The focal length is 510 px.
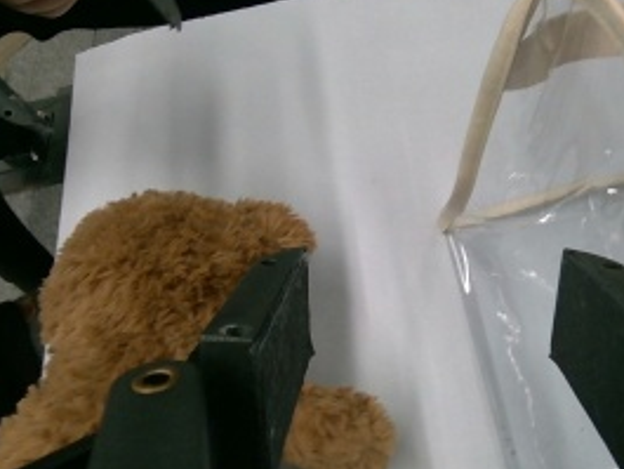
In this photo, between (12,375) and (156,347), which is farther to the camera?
(12,375)

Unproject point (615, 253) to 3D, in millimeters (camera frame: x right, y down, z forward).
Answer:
(199, 12, 311)

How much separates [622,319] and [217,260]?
0.679 ft

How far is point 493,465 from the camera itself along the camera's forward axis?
10.85 inches

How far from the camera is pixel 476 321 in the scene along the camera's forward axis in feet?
1.035

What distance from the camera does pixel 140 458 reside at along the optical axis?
5.5 cm

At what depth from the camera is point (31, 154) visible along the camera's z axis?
58.33 inches

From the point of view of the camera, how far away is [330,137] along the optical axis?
0.414 metres

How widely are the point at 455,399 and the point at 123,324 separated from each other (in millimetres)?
189

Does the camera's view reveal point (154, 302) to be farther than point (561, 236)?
No

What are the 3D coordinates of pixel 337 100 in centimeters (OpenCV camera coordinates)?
(2.3, -11.2, 43.1)

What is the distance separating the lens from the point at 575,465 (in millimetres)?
263

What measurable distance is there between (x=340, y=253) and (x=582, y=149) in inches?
7.61

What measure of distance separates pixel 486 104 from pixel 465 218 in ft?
0.455

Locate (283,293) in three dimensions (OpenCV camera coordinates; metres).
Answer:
(-0.004, 0.010, 0.086)

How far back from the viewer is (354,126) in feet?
1.360

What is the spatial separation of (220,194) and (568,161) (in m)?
0.266

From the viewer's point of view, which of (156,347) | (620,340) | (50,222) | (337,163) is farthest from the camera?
(50,222)

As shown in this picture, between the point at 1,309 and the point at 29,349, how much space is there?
0.082 metres

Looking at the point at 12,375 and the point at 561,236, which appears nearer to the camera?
the point at 561,236

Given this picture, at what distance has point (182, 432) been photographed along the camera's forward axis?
5.9 cm

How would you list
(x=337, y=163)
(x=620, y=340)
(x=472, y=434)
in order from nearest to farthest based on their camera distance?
(x=620, y=340) < (x=472, y=434) < (x=337, y=163)

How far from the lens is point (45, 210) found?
1.388m
